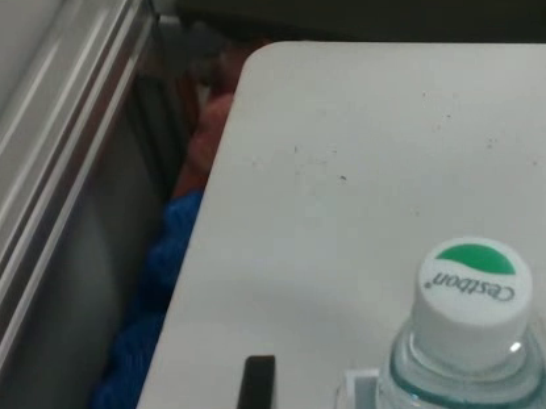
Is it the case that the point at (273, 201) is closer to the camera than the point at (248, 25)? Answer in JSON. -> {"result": true}
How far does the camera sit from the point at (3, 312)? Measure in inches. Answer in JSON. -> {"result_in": 22.0}
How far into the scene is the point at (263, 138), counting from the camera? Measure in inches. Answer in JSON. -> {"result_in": 21.4}
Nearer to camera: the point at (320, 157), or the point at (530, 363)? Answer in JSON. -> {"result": "point at (530, 363)"}
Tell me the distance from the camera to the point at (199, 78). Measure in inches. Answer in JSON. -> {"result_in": 37.5}
